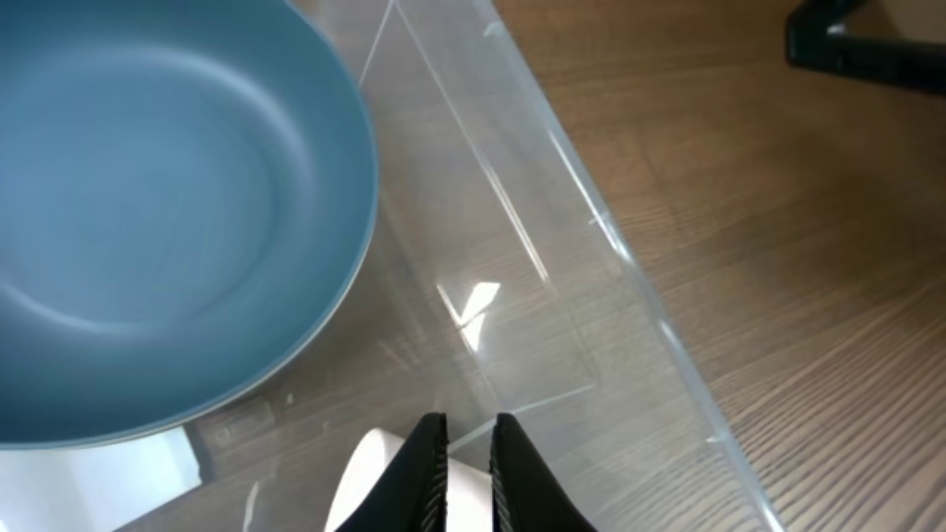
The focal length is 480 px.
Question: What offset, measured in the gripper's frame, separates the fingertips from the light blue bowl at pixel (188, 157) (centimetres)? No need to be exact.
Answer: It needs 13 centimetres to the left, 2 centimetres up and 15 centimetres forward.

